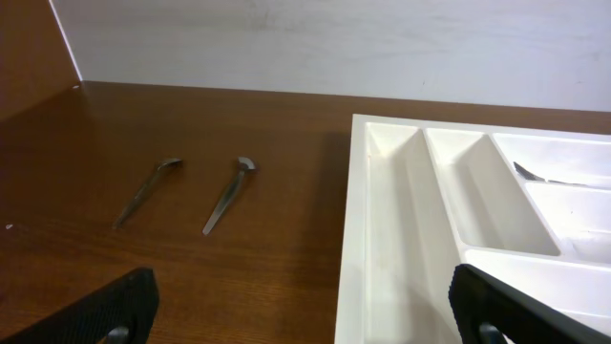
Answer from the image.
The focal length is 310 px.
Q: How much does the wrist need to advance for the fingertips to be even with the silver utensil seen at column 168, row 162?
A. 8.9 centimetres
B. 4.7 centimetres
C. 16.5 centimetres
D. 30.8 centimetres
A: D.
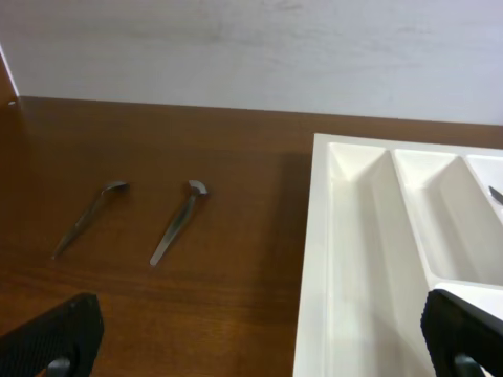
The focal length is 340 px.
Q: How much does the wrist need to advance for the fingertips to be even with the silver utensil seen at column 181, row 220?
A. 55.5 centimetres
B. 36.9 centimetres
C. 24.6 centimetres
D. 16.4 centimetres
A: C.
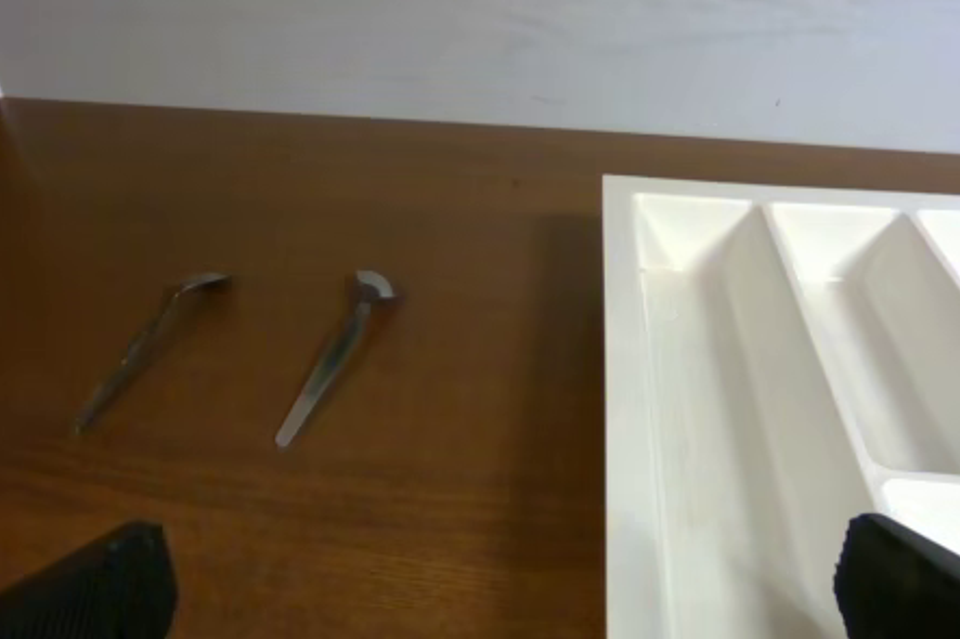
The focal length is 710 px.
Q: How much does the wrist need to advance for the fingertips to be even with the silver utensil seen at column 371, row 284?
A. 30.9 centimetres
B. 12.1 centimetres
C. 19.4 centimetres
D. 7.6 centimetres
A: A.
